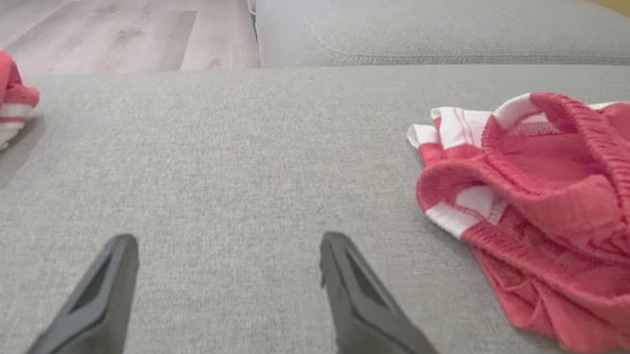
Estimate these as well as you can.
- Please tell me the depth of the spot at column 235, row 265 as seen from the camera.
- 19.6 cm
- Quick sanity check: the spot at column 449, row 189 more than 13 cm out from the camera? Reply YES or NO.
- YES
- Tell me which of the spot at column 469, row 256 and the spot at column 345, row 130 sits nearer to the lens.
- the spot at column 469, row 256
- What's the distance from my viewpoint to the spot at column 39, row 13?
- 210.4 cm
